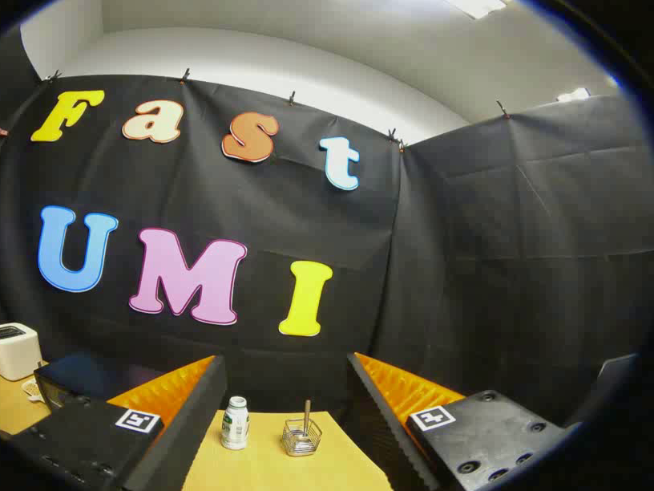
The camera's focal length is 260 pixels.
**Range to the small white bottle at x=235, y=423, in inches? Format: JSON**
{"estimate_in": 16.3}

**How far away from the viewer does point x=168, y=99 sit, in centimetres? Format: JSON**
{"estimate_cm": 74.7}

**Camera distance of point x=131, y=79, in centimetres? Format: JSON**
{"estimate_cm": 66.6}

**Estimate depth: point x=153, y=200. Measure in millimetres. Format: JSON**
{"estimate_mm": 725}

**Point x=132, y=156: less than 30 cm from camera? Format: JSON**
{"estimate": false}

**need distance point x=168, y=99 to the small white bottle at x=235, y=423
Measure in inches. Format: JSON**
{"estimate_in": 49.0}

